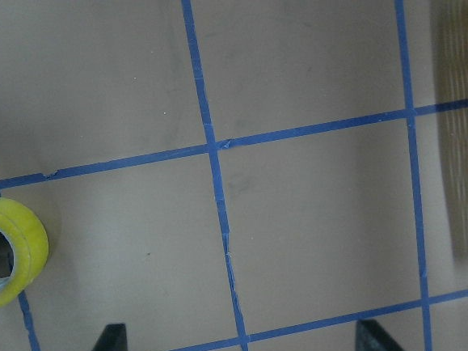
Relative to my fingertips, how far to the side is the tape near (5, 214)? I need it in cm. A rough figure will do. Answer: 22 centimeters left
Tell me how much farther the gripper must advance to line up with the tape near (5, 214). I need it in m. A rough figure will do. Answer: approximately 0.22 meters
